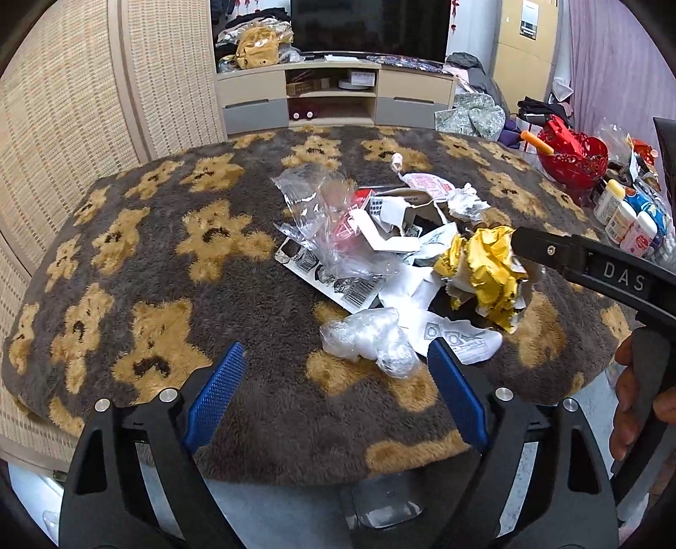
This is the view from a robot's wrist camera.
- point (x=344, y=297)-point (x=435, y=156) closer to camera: Point (x=344, y=297)
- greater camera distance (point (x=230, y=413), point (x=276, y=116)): Point (x=276, y=116)
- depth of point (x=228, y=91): 1098 millimeters
